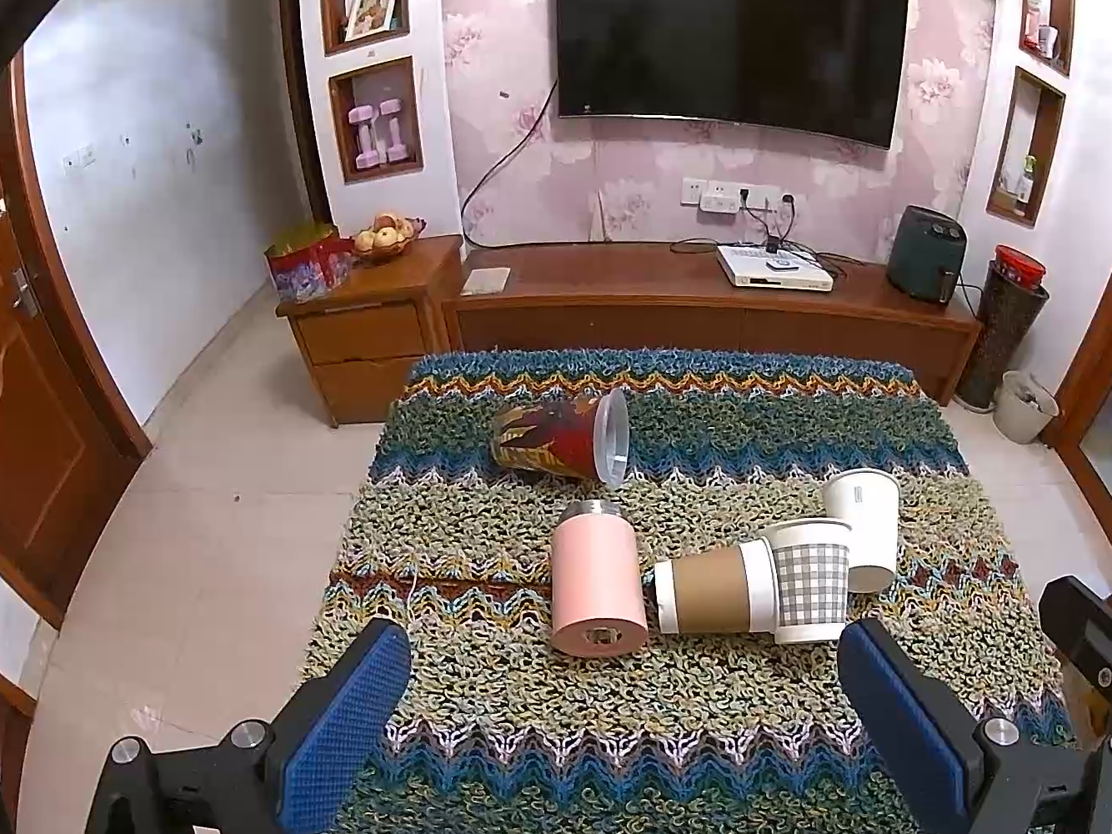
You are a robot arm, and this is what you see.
If I'm looking into the lens and want the checked cup at pixel x=813, y=579 moved next to the pink tumbler, do I move it to my left or right? -> right
If a spotlight sweeping sideways lit the pink tumbler first and then the white cup at pixel x=864, y=525, which way was it moving, left or right? -> right
With x increasing to the right across the image, is the x-coordinate of the red patterned cup at pixel x=563, y=441 greater than that of the checked cup at pixel x=813, y=579? -> no
